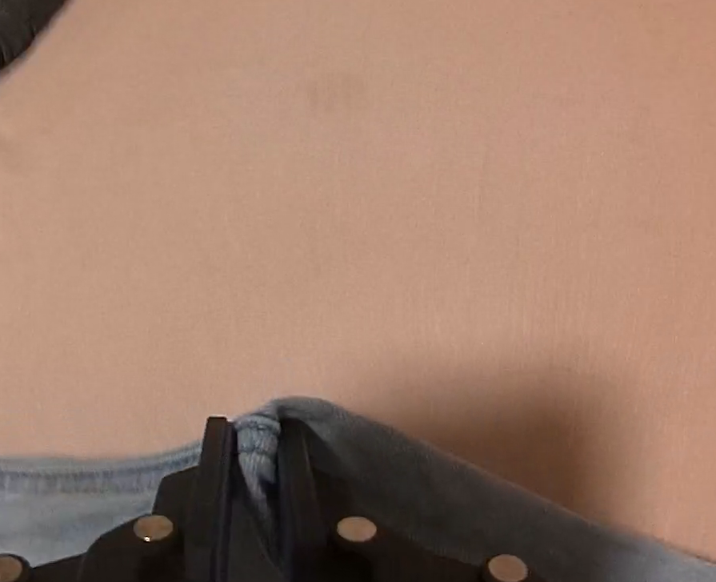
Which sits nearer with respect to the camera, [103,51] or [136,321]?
[136,321]

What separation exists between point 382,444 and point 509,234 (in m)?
0.091

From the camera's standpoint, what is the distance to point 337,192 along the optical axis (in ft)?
0.657

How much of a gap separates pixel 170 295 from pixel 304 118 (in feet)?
0.343

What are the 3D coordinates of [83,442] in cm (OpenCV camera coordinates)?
(-10.9, 6.2, 16.9)

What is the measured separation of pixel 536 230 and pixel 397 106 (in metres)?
0.088

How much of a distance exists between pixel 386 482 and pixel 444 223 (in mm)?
98

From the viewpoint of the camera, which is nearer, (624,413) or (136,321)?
(624,413)

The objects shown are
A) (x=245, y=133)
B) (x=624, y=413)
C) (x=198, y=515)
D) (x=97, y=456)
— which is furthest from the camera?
(x=245, y=133)

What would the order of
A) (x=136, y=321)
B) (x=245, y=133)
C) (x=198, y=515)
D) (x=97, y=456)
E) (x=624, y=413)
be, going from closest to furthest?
(x=198, y=515) → (x=624, y=413) → (x=97, y=456) → (x=136, y=321) → (x=245, y=133)

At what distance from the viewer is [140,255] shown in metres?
0.208

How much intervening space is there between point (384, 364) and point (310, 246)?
5.6cm

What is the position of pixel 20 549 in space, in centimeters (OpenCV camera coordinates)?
(-13.3, 10.8, 14.6)

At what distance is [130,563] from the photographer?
62 mm

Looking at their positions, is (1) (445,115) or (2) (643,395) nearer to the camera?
(2) (643,395)

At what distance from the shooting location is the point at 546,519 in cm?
12.0

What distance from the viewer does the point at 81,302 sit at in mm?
203

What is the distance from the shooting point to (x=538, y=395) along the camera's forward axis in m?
0.149

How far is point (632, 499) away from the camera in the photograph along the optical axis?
0.417ft

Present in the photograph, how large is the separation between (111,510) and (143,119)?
21.4 cm

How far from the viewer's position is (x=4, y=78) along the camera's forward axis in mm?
348

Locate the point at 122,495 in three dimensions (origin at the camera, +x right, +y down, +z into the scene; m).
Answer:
(-0.083, 0.075, 0.153)

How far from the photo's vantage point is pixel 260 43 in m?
0.263
